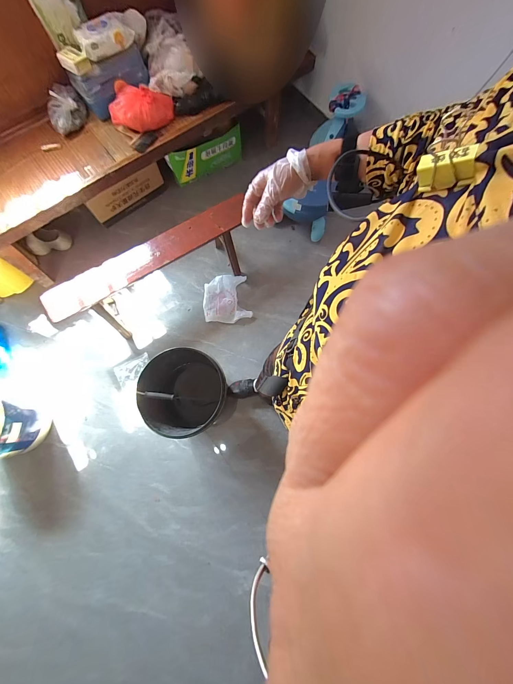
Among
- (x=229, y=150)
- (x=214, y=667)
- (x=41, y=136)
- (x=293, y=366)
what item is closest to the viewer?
(x=293, y=366)

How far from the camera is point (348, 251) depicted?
0.245 m

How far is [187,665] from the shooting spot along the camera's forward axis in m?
1.034

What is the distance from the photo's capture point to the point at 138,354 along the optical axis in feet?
4.358

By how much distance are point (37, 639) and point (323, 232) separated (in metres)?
2.160

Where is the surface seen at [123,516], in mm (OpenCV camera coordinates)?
(-571, 748, 1154)

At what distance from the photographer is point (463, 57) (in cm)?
89.4

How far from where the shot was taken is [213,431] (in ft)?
4.148

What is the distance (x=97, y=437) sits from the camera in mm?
1251

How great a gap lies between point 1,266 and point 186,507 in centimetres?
144.6

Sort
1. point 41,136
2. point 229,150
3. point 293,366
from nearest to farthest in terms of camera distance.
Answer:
point 293,366 < point 41,136 < point 229,150

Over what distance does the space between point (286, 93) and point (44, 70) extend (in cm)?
121.0

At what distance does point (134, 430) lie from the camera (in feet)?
4.108

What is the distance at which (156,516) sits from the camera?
1.158 meters

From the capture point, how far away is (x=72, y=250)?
1524mm

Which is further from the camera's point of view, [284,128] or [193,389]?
[284,128]

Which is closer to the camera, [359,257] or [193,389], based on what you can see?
[359,257]

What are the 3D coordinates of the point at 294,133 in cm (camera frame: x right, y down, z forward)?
(24.4, -134.1, 172.6)

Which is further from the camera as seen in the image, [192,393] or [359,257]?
[192,393]

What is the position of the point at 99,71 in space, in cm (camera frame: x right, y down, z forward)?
(-67.2, -115.5, 114.8)

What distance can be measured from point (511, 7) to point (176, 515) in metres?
2.059

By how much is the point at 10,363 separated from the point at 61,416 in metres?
0.414

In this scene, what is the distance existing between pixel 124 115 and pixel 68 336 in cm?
109.1
